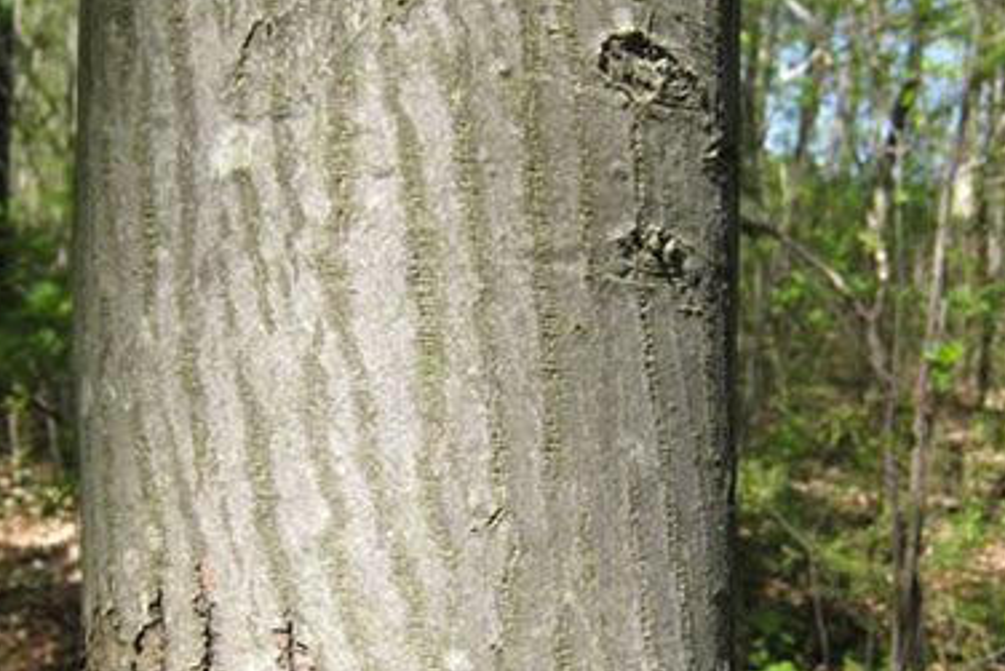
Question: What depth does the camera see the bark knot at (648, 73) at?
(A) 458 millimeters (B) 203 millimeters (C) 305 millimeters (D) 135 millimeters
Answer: (A)

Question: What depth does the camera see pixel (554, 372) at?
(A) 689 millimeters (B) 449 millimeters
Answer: (B)

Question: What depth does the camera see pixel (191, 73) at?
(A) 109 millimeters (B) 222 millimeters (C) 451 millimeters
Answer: (C)

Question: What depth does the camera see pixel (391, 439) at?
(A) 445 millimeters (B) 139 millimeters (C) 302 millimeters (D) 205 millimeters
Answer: (A)

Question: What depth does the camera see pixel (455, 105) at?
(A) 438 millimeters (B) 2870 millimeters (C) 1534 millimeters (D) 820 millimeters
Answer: (A)

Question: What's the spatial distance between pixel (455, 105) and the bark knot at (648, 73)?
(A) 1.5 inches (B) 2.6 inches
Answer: (B)

